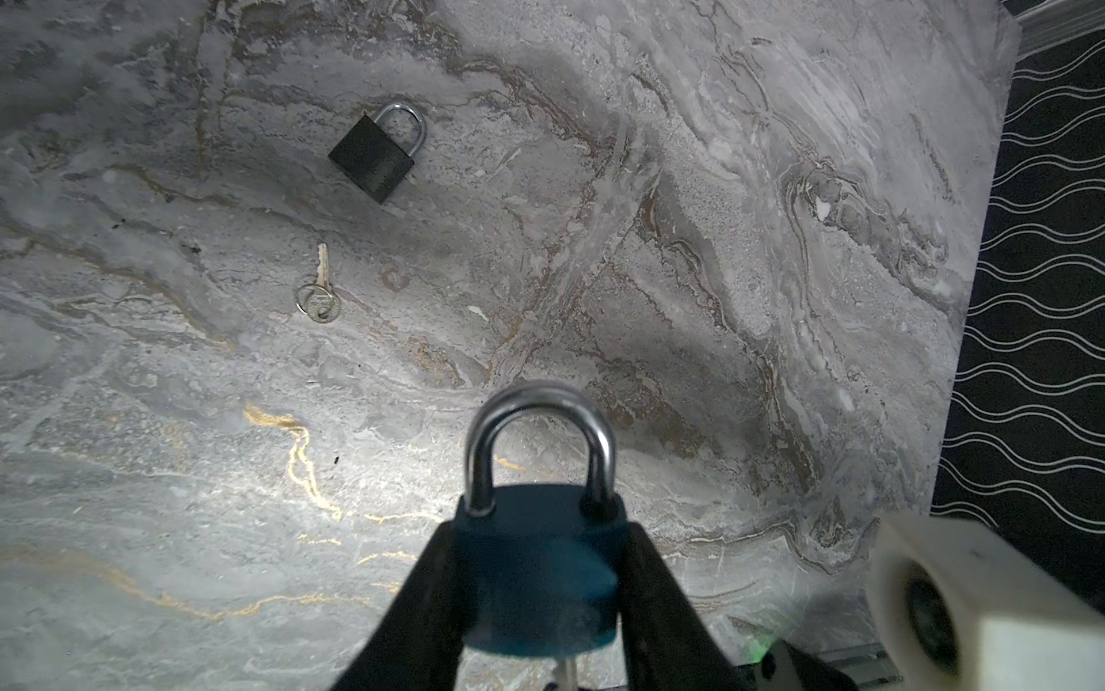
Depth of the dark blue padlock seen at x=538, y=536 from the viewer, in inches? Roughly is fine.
3

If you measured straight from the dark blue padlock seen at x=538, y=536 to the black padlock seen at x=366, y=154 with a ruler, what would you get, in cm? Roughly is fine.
19

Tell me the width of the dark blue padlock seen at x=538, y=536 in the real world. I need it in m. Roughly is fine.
0.04

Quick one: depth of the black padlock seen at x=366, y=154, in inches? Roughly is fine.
8

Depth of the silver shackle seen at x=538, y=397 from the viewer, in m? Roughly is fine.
0.08

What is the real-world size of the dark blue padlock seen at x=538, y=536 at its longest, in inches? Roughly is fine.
2

